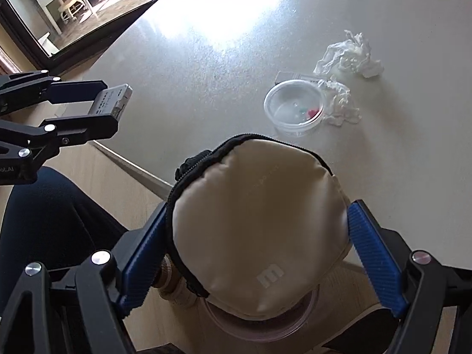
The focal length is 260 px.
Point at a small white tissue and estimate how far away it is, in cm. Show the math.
Pixel: (340, 109)
Opposite edges: (335, 79), (342, 123)
Size in pixels = √((342 − 335)² + (123 − 79)²) = 45 px
Physical size ≈ 4.5 cm
Depth = focal length × physical size ÷ size in pixels = 260 × 4.5 ÷ 45 = 26.0 cm
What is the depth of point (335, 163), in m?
0.233
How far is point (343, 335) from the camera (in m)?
0.438
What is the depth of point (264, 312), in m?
0.092
